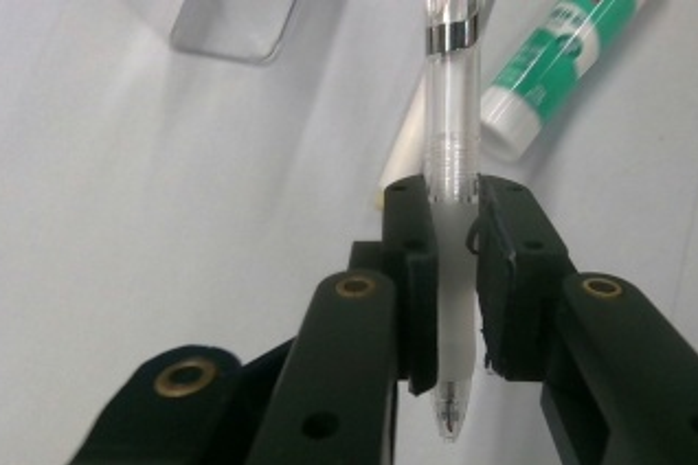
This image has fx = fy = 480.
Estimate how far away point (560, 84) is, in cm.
16.4
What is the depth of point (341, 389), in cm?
6.1
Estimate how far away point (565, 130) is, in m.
0.181
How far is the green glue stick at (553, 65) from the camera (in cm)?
16.8
